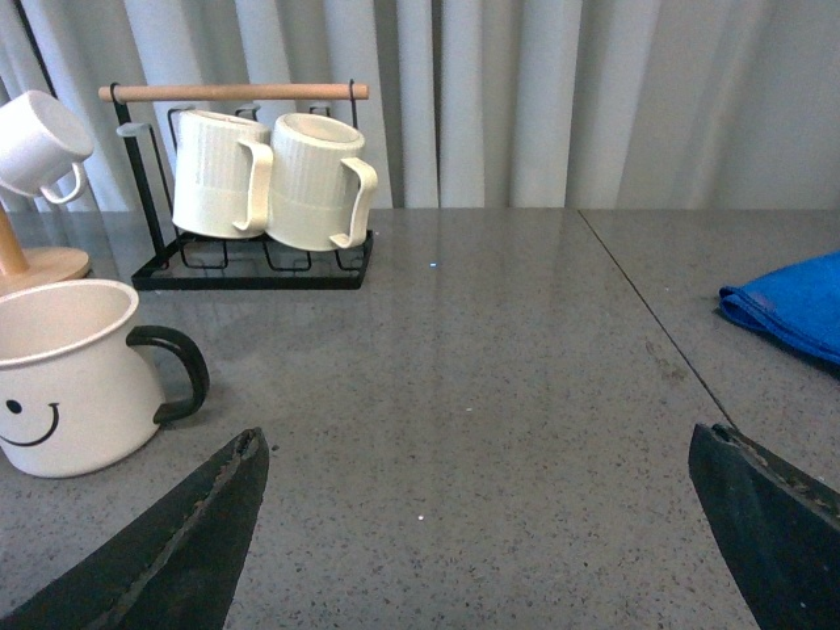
| left/right shift for the blue cloth at column 792, row 302 | right: 0.296 metres |
| side shift to align with the cup at column 83, row 403 | left: 0.189 metres |
| remaining stroke from fingertips to the blue cloth at column 792, row 302 | 0.301 metres |
| forward gap from fingertips along the gripper's pointing direction to the cup at column 83, row 403 | 0.141 metres |
